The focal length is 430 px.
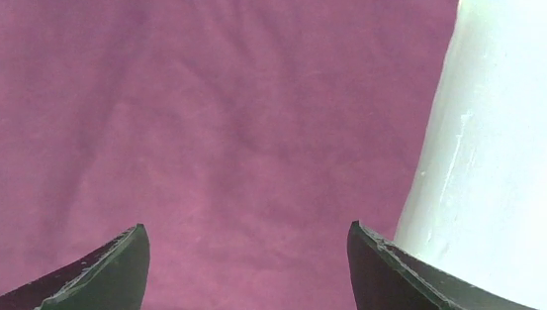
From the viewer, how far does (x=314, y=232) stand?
1.030 feet

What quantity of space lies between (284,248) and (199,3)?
173 mm

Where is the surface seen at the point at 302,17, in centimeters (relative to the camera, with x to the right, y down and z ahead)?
(1.9, -9.2, 29.7)

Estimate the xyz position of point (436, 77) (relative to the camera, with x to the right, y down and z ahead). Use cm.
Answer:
(12.8, -6.0, 34.7)

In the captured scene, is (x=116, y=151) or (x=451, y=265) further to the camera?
(x=451, y=265)

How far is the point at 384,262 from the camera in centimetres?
10.9

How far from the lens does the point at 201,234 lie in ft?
0.92

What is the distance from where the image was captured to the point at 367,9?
1.037 feet

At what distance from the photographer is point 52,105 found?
0.24 meters

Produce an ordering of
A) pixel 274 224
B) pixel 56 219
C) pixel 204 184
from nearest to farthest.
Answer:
pixel 56 219 < pixel 204 184 < pixel 274 224

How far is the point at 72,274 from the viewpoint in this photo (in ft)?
0.31

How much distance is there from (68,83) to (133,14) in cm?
5.5

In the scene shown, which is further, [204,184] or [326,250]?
[326,250]

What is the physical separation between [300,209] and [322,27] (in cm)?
12.8

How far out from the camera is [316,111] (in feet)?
1.01

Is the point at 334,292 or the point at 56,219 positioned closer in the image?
the point at 56,219

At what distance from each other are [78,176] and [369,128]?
0.20 meters

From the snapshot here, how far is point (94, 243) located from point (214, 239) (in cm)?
7.6

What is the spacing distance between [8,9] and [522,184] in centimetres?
32.4

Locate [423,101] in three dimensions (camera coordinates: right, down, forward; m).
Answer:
(0.117, -0.041, 0.344)

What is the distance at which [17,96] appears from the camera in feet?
0.76

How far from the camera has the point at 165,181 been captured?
26.9 centimetres

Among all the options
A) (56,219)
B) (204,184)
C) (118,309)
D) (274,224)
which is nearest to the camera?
(118,309)
